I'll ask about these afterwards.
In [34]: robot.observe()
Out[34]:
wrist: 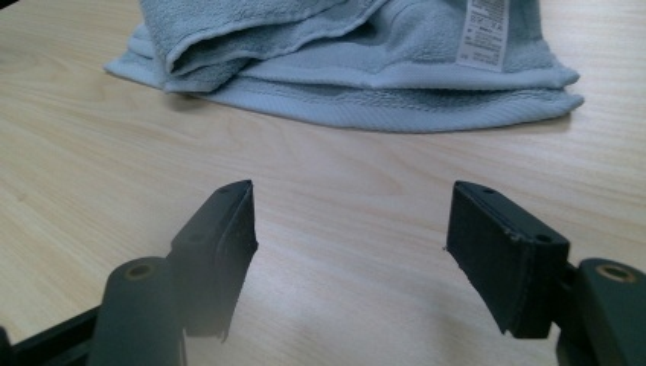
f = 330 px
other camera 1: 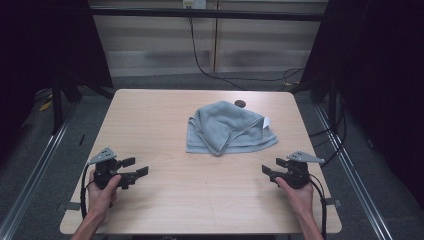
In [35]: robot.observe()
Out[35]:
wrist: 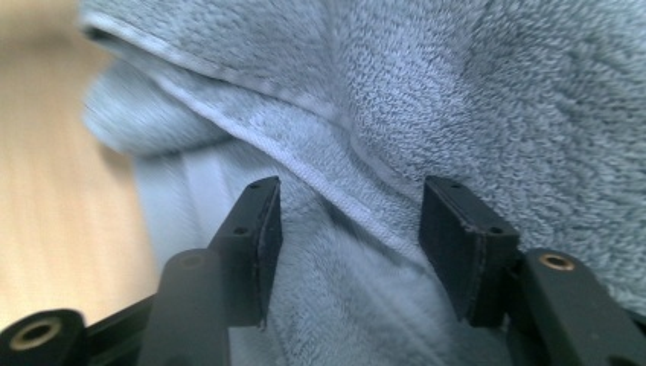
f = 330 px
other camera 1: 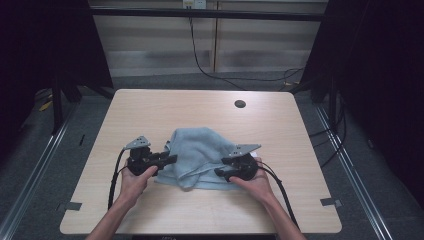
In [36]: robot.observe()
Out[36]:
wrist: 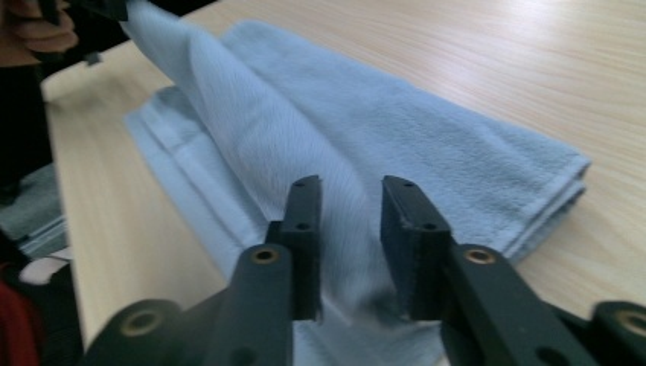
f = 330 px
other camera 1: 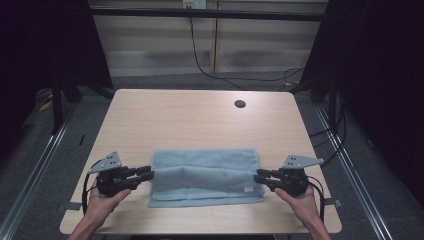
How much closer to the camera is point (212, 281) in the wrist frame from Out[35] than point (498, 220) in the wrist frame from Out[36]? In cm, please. 10.9
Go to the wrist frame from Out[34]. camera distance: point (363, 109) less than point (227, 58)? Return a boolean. true
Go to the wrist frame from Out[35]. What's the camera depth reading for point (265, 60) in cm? 11.9
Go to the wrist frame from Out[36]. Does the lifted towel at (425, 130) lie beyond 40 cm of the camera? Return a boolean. false
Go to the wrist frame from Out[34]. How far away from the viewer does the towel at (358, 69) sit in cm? 19.8
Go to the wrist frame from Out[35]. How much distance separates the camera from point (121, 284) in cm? 12.7
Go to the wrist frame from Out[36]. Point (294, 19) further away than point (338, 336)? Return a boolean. true
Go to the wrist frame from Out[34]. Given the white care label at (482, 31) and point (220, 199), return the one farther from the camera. white care label at (482, 31)
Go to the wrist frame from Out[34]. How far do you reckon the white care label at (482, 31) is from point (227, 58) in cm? 15.4
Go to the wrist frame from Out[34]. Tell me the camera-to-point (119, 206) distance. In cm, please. 18.3
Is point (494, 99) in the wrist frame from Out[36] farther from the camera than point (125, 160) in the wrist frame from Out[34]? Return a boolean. true
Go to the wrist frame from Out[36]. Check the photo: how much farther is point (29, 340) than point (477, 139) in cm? 5.9
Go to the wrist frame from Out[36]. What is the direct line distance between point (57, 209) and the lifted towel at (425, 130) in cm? 164.5
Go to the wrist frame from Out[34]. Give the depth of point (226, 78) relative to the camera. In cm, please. 22.7
